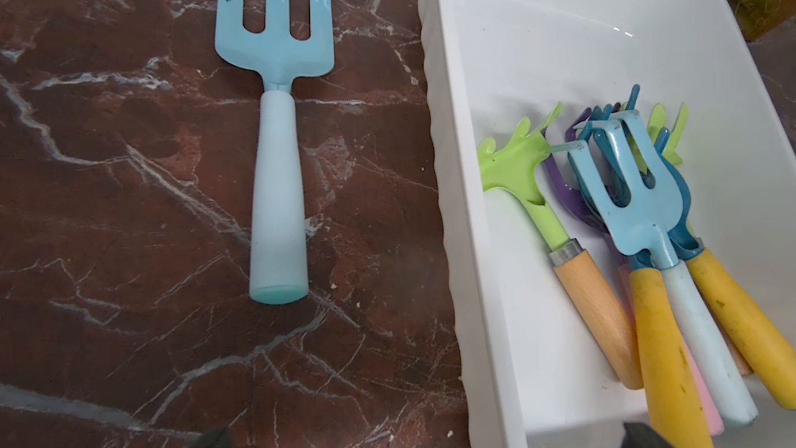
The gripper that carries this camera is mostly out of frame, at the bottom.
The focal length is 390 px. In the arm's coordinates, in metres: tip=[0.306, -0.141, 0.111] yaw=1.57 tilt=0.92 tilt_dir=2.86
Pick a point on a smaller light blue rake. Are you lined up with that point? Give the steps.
Smaller light blue rake: pixel (270, 51)
Going straight down, the gripper lands at: (353, 424)
Error right in the image ≈ -0.064 m
Error up in the image ≈ 0.181 m
Image right, in the arm's axes = (cos(yaw), sin(yaw)) = (cos(1.57), sin(1.57)) = (0.001, 1.000)
Image up, in the arm's axes = (-sin(yaw), cos(yaw)) = (-1.000, 0.001)
Move = error right × image right + error up × image up = -0.064 × (0.001, 1.000) + 0.181 × (-1.000, 0.001) = (-0.181, -0.064) m
Goal = tip + move = (0.306, -0.141) + (-0.181, -0.064) = (0.125, -0.205) m
Distance to move = √((-0.181)² + (-0.064)²) = 0.192 m
Lined up (within 0.02 m)? 0.192 ≥ 0.02, so no
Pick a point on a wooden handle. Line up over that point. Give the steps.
Wooden handle: pixel (592, 295)
Going straight down, the gripper lands at: (353, 424)
Error right in the image ≈ 0.132 m
Error up in the image ≈ 0.063 m
Image right, in the arm's axes = (cos(yaw), sin(yaw)) = (cos(1.57), sin(1.57)) = (0.001, 1.000)
Image up, in the arm's axes = (-sin(yaw), cos(yaw)) = (-1.000, 0.001)
Move = error right × image right + error up × image up = 0.132 × (0.001, 1.000) + 0.063 × (-1.000, 0.001) = (-0.063, 0.132) m
Goal = tip + move = (0.306, -0.141) + (-0.063, 0.132) = (0.243, -0.009) m
Distance to move = √((-0.063)² + 0.132²) = 0.146 m
Lined up before moving (within 0.02 m)? 0.146 ≥ 0.02, so no
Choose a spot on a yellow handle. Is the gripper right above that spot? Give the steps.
Yellow handle: pixel (787, 377)
Going straight down, the gripper lands at: (353, 424)
Error right in the image ≈ 0.250 m
Error up in the image ≈ 0.021 m
Image right, in the arm's axes = (cos(yaw), sin(yaw)) = (cos(1.57), sin(1.57)) = (0.001, 1.000)
Image up, in the arm's axes = (-sin(yaw), cos(yaw)) = (-1.000, 0.001)
Move = error right × image right + error up × image up = 0.250 × (0.001, 1.000) + 0.021 × (-1.000, 0.001) = (-0.021, 0.250) m
Goal = tip + move = (0.306, -0.141) + (-0.021, 0.250) = (0.285, 0.109) m
Distance to move = √((-0.021)² + 0.250²) = 0.251 m
Lined up (within 0.02 m)? 0.251 ≥ 0.02, so no
